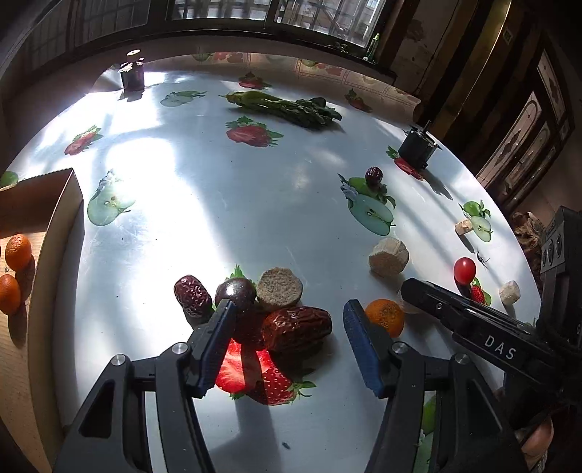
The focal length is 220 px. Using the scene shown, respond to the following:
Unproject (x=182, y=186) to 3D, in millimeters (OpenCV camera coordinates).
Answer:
(-100, -54, 185)

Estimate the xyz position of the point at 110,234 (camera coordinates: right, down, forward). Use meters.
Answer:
(-0.147, -0.008, 0.140)

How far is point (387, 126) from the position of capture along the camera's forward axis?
0.440 m

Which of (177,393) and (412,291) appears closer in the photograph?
(177,393)

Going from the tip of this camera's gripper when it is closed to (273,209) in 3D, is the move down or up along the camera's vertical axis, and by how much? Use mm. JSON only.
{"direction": "up", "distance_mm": 66}

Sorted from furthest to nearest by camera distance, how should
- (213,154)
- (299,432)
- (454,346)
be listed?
(213,154)
(454,346)
(299,432)

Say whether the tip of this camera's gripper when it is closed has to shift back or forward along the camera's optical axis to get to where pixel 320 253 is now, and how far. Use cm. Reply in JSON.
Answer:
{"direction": "forward", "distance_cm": 5.0}

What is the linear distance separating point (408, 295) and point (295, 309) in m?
0.089

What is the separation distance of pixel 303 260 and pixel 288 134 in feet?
0.656

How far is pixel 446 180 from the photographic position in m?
0.361

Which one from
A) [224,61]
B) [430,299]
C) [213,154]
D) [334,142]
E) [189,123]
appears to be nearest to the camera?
[430,299]

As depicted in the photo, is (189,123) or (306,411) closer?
(306,411)

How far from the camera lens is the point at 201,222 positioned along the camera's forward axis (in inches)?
6.65

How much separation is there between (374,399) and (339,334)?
0.057 m

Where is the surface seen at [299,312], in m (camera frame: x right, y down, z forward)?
(0.006, 0.039, 0.125)

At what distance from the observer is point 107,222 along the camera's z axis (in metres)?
0.145

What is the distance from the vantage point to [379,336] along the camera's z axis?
77 mm

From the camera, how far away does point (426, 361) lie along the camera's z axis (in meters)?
0.061

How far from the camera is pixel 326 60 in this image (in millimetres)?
856

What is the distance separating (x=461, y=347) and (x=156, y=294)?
27.2 cm

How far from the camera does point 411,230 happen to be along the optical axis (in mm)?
232

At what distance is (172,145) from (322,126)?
0.232m

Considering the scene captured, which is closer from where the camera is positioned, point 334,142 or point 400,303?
point 400,303

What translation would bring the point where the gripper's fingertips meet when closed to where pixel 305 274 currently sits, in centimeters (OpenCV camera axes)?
(1.1, -1.3, 3.5)

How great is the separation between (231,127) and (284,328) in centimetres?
26.3

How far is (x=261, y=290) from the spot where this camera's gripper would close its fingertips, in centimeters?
1.9

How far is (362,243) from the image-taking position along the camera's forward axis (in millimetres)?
198
